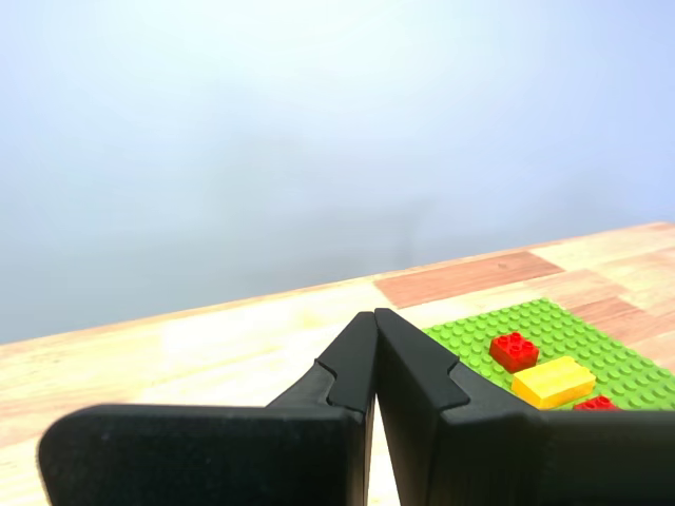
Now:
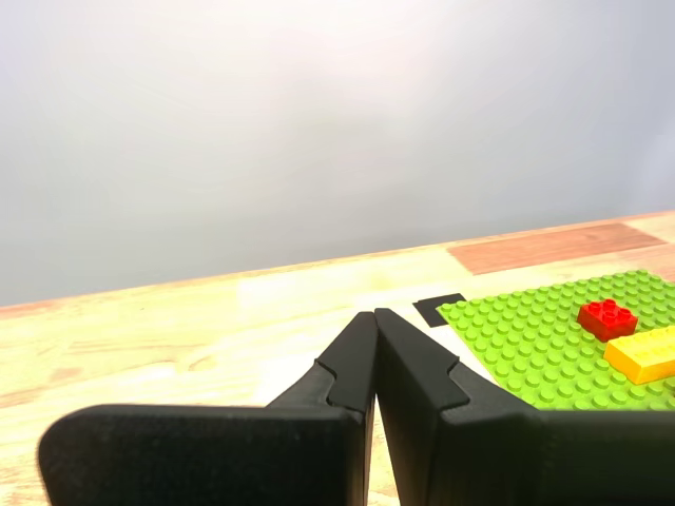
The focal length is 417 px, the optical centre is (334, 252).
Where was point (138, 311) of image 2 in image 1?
[52, 364]
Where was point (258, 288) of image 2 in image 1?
[186, 331]
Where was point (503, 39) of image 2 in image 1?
[423, 74]
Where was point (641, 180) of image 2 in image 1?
[546, 203]
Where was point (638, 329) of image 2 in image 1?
[540, 359]
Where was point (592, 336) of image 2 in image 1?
[501, 368]
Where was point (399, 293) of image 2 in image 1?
[329, 331]
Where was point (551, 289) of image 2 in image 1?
[467, 321]
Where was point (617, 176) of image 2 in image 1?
[526, 199]
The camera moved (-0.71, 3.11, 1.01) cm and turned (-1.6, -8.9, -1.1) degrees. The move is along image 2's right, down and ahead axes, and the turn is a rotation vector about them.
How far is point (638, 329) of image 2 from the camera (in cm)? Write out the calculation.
In image 1: (540, 359)
Lens distortion: small
Corrected for the turn = (540, 359) rotated by (1.6, 8.9, 1.1) degrees = (624, 361)
Disparity in y = 361 - 329 = 32 px
Pixels from centre = 361 - 252 = 109 px
Depth = (focal length · move down - pixels from centre · move ahead) / disparity = (417 · 3.11 - 109 · 1.01) / 32 = (1296.87 - 110.09) / 32 = 1186.78 / 32 = 37.1 cm
